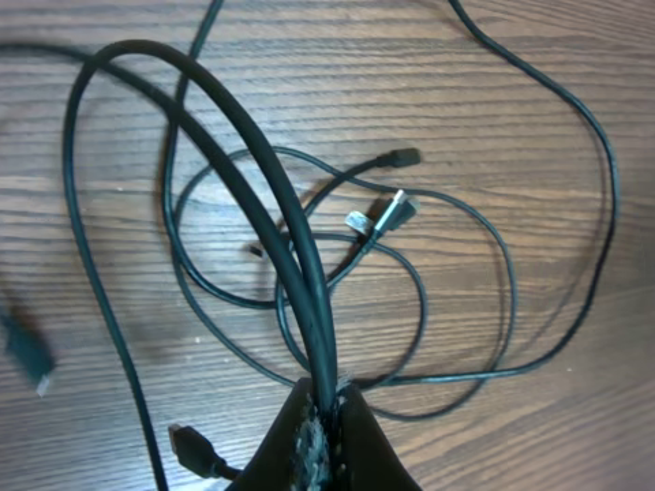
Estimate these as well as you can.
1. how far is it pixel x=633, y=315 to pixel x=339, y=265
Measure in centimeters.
around 28.0 centimeters
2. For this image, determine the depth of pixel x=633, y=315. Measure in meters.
around 0.372 meters
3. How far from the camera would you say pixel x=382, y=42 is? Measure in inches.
around 10.8 inches
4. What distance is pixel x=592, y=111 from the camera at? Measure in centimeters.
around 34.6 centimeters
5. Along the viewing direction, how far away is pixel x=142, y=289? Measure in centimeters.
around 22.8 centimeters
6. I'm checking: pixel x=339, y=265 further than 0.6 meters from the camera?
no
